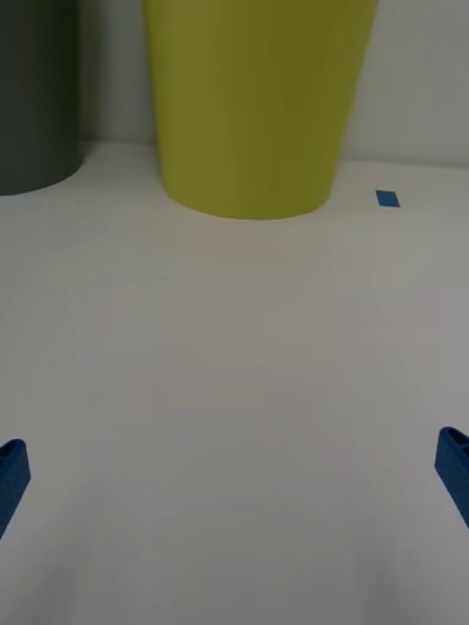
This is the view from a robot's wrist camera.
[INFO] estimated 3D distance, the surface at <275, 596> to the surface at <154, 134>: 0.511 m.
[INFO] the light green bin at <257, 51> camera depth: 0.369 m.
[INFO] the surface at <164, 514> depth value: 0.225 m.
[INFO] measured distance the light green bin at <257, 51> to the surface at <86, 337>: 0.223 m.
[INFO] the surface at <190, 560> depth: 0.210 m.
